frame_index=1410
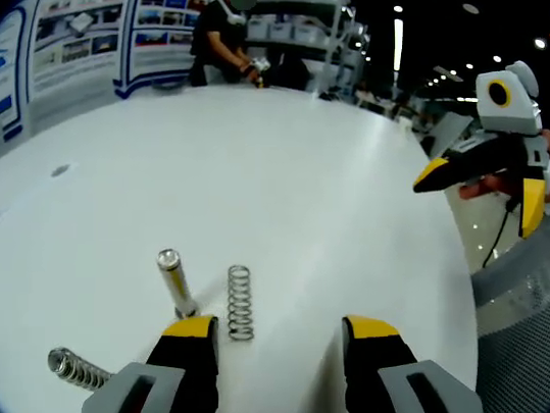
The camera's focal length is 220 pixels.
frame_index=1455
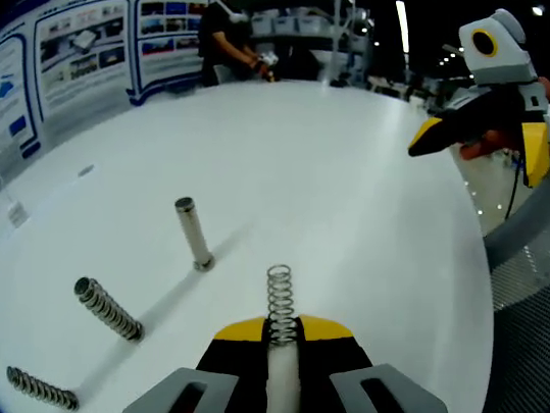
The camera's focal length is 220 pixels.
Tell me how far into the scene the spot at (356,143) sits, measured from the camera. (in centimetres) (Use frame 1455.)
35.9 centimetres
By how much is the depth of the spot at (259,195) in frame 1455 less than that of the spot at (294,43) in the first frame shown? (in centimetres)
154.1 centimetres
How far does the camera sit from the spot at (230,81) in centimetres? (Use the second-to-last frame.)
125.7 centimetres
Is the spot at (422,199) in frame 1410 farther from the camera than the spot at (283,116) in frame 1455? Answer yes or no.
No
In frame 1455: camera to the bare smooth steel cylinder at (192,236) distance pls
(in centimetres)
12.7 centimetres
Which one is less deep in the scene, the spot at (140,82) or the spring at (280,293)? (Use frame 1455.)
The spring at (280,293)
